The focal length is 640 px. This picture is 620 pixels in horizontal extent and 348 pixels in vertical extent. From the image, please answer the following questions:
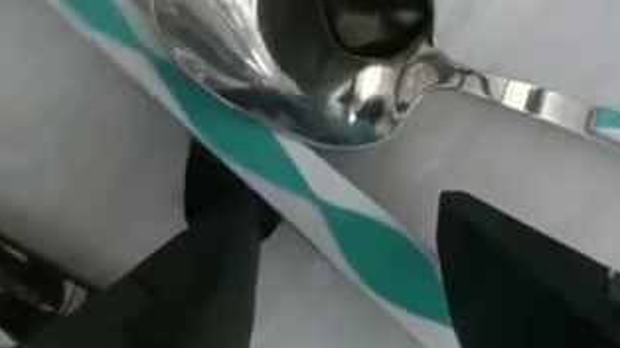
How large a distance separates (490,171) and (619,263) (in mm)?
30

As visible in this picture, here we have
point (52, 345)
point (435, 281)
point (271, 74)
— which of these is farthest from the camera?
point (435, 281)

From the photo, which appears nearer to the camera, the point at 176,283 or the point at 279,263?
the point at 176,283

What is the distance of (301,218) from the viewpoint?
9.7 cm

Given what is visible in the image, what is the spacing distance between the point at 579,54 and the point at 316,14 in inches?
1.89

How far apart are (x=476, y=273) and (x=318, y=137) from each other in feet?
0.095

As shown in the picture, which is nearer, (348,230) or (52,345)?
(52,345)

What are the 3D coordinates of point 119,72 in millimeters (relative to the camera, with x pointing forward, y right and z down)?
(93, -28, -15)

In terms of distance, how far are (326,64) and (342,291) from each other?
40 mm

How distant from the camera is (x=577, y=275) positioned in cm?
7.7

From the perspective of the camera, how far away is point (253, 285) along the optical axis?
0.320ft

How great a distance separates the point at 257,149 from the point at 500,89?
0.135 feet

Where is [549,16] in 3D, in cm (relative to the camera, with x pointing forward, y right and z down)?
(10.6, 4.0, -2.6)

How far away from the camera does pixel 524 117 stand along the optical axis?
10.8 centimetres

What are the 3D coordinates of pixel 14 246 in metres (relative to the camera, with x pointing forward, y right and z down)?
(0.096, -0.045, 0.011)

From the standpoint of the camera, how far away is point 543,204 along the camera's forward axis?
0.365 feet

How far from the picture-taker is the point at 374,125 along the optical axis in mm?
93

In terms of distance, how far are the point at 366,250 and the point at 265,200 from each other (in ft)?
0.061

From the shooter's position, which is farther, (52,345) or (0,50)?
(0,50)

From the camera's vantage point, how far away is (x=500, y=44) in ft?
0.345

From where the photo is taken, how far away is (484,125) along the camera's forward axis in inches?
4.12

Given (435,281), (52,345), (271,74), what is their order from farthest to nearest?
(435,281) > (271,74) > (52,345)

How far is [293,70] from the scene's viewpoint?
0.289 ft
